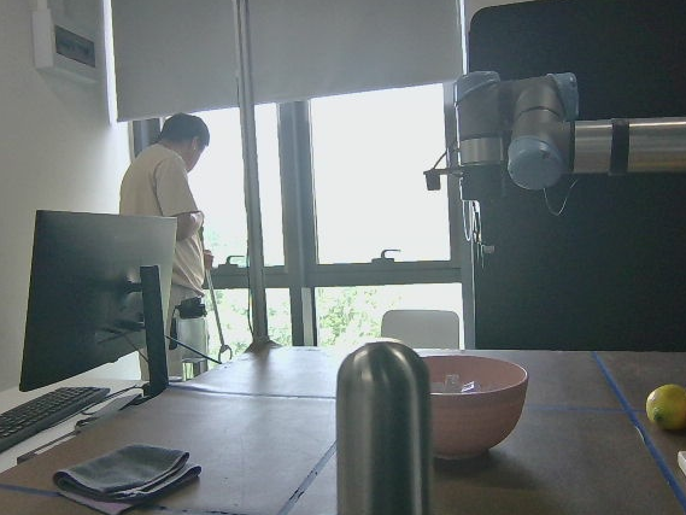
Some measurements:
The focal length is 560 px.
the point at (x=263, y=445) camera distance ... 784 millimetres
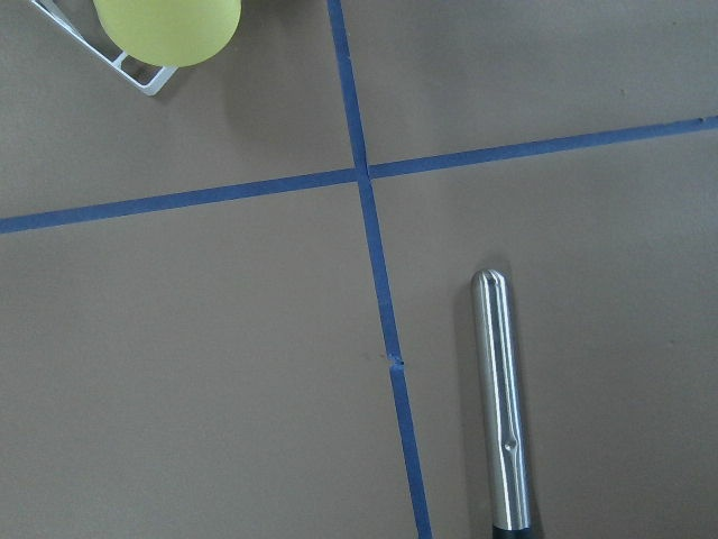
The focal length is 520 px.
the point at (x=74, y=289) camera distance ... 346 millimetres
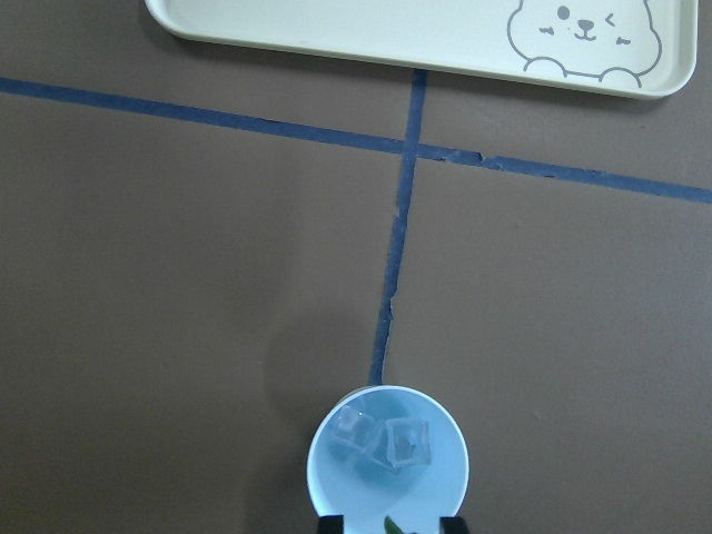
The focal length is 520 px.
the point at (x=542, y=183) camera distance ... 353 millimetres
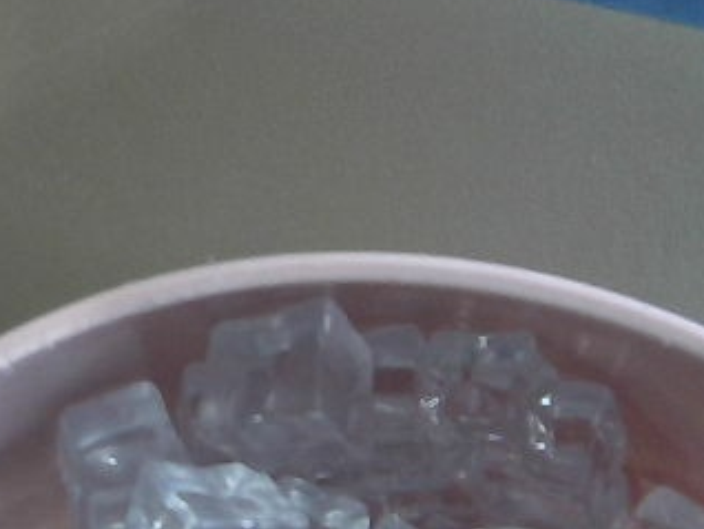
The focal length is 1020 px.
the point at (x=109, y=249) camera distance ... 224 millimetres
